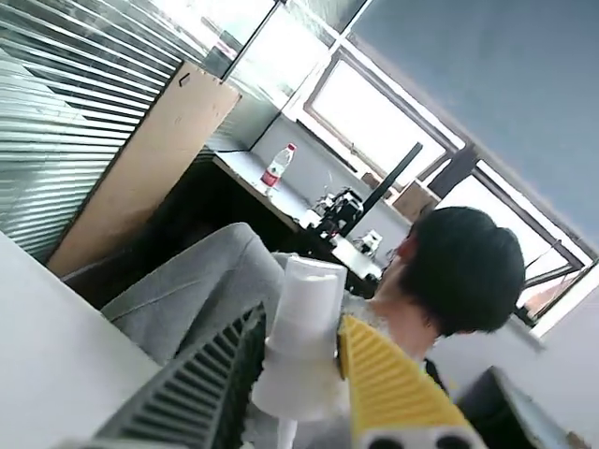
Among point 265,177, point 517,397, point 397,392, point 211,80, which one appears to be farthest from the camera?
point 517,397

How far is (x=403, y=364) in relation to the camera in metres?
0.101

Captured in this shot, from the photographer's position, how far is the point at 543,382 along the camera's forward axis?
7.402 feet

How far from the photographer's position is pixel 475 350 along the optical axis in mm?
2294

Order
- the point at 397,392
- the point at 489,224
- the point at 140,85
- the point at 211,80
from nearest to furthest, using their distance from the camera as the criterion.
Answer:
the point at 397,392 → the point at 489,224 → the point at 140,85 → the point at 211,80

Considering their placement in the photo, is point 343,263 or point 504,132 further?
point 504,132

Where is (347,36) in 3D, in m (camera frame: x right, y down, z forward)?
(0.217, -0.868, 1.953)

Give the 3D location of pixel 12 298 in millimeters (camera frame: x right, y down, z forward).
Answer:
(-305, 78, 449)

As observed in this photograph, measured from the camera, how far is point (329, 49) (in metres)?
1.893

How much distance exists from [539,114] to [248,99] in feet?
4.427

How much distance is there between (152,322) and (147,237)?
996 mm

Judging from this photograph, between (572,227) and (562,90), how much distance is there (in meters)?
0.635

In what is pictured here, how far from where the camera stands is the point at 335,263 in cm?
112.7

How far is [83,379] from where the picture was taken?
1.422 feet

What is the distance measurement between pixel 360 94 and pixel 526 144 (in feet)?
2.643

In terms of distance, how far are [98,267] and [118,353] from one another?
916mm

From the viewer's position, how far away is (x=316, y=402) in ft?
0.399

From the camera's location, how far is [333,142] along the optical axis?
2.165 m

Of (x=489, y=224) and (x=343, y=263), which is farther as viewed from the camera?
(x=343, y=263)

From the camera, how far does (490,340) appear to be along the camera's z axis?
2274 millimetres

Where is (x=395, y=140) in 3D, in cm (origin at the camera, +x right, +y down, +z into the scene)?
(47.8, -42.6, 212.9)

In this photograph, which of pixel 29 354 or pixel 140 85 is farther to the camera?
pixel 140 85

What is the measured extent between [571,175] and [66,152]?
2.053 metres
